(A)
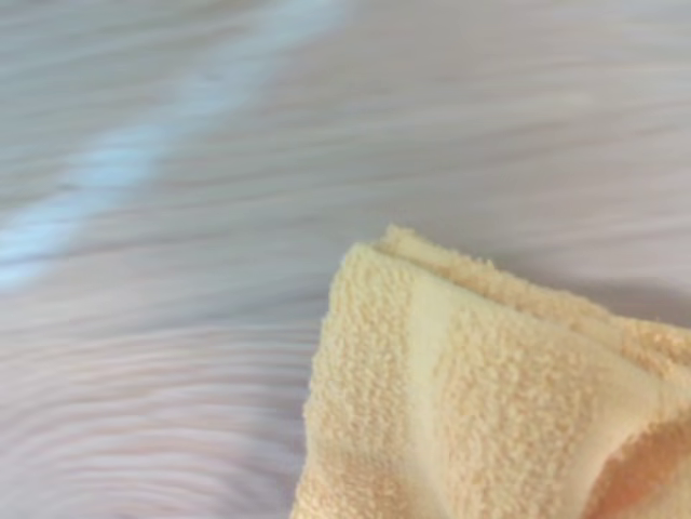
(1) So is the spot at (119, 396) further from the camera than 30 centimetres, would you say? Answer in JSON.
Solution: {"value": false}
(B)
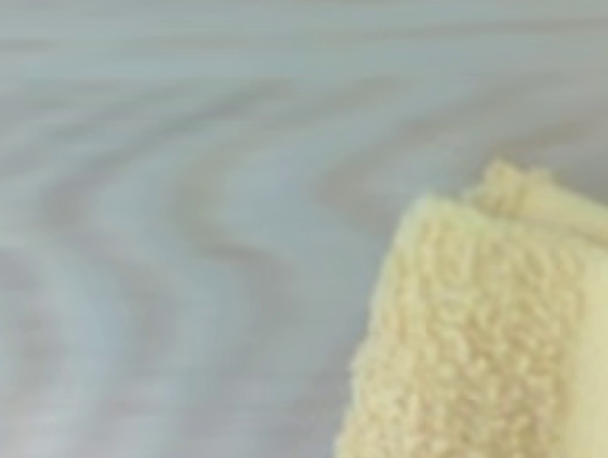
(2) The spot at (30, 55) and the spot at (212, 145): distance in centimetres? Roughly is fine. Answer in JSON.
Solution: {"value_cm": 3}
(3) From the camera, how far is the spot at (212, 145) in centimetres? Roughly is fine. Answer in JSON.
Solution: {"value_cm": 18}
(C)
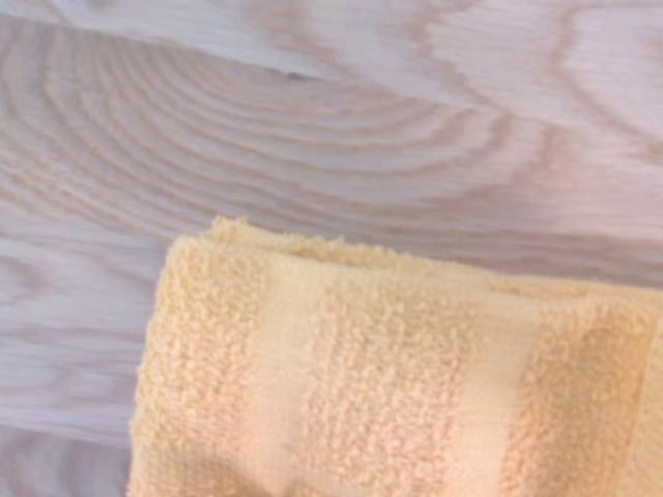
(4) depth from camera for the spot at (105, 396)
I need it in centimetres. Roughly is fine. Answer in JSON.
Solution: {"value_cm": 16}
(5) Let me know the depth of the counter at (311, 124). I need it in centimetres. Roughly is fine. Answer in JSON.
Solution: {"value_cm": 17}
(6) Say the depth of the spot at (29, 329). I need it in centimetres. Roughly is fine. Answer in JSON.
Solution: {"value_cm": 16}
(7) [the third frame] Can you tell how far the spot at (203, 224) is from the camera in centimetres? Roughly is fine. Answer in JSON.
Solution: {"value_cm": 17}
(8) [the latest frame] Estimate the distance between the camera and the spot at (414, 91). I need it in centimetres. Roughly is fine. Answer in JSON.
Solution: {"value_cm": 17}
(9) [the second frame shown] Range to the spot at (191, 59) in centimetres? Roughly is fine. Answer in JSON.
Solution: {"value_cm": 18}
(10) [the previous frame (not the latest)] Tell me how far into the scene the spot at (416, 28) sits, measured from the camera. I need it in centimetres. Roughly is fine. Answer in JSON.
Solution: {"value_cm": 17}
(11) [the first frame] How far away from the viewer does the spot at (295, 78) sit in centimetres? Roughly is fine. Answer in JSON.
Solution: {"value_cm": 19}
